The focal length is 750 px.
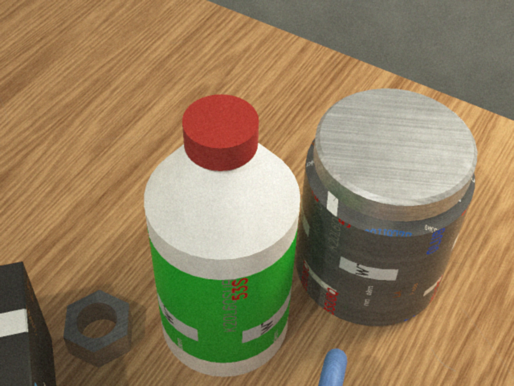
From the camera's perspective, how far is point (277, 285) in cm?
34.2

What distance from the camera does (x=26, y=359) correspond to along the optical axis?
0.31 meters

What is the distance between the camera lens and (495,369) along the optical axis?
39.3 cm

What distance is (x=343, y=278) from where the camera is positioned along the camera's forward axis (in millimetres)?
377

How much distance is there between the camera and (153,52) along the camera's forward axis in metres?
0.55

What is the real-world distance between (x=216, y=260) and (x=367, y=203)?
0.242 ft

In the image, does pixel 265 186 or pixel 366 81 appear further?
pixel 366 81

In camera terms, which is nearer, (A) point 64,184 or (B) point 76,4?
(A) point 64,184

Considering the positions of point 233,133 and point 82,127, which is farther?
point 82,127

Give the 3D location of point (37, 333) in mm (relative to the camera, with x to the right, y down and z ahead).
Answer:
(-101, 65, 348)

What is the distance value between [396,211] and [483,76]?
0.34 m

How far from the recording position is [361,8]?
25.41 inches

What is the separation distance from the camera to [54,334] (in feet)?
1.32

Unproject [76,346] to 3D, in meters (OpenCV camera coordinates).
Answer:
(-0.091, 0.078, 0.382)

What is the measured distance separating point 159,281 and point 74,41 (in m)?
0.27

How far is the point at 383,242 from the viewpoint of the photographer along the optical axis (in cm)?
34.5

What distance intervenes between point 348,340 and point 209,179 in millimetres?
149

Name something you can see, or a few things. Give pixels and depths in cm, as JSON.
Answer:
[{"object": "jar", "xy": [383, 204], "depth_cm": 33.1}, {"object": "nut", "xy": [93, 313], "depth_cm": 40.1}]
